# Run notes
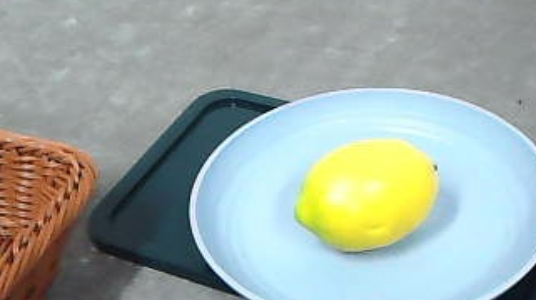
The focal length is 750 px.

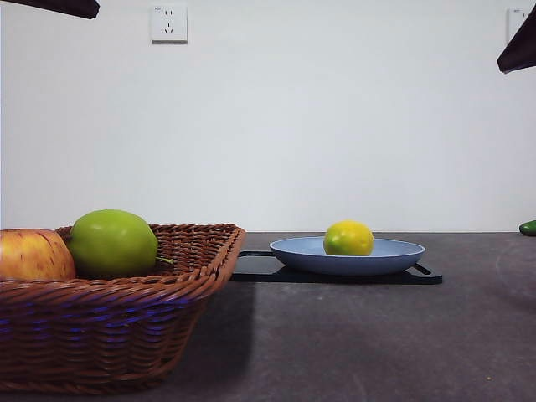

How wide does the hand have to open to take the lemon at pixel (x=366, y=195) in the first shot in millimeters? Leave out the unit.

71

